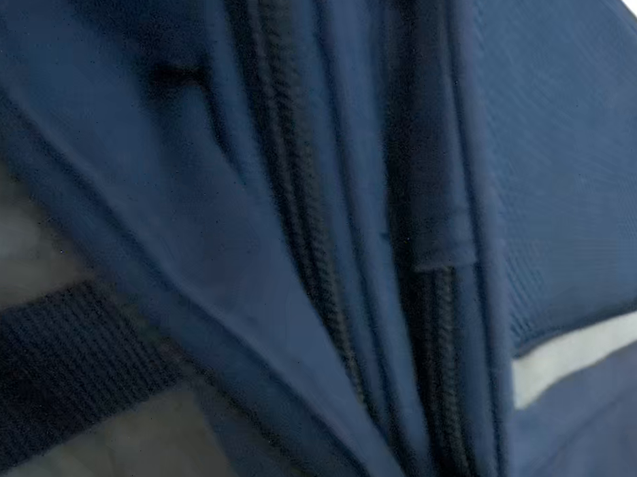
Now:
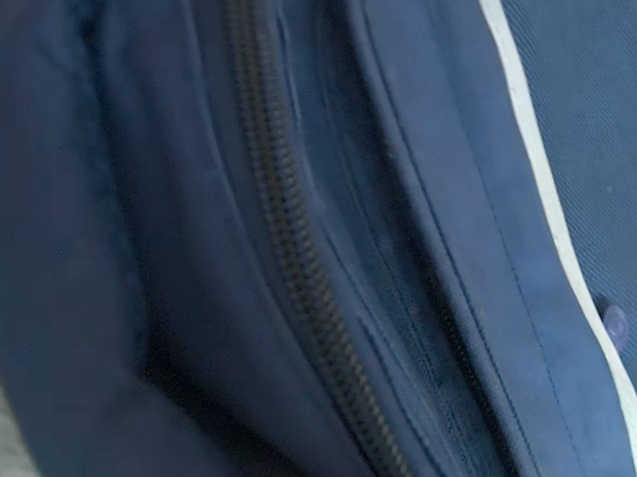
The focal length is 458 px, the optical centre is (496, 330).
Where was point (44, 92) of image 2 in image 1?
out of view
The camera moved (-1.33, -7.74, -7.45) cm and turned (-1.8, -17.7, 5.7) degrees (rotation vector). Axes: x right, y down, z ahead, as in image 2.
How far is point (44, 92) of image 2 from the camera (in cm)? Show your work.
Same point in image 1: out of view, so can't triangulate
Depth by eye ≈ 8.2 cm
